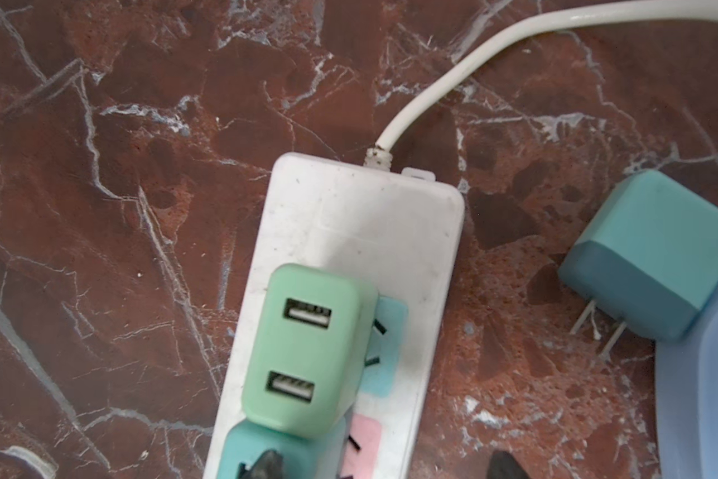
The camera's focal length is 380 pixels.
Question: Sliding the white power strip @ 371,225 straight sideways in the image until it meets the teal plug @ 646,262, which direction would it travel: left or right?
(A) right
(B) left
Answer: (A)

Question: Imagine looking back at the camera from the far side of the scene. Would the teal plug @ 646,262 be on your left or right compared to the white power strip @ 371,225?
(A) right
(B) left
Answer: (B)

